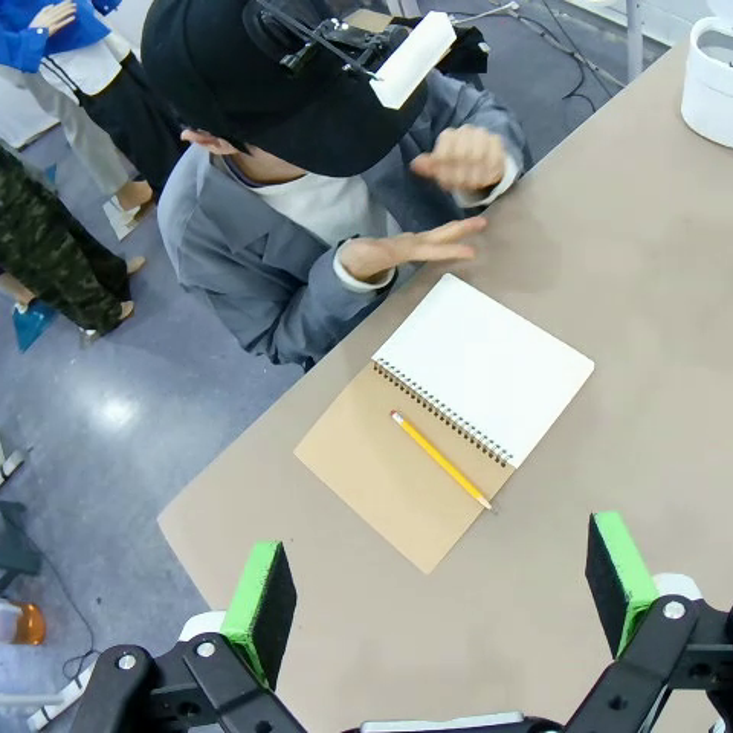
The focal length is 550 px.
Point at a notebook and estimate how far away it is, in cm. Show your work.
Position in the image: (474, 374)
Edges: (358, 515), (523, 318)
Span in the image = sqrt((523 - 358)**2 + (515 - 318)**2) = 257 px
Real span ~ 28.1 cm
Distance = focal length * real span / span in the image = 550 * 28.1 / 257 = 60.1 cm
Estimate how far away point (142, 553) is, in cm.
158.6
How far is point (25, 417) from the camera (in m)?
1.956
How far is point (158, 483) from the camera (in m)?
1.672
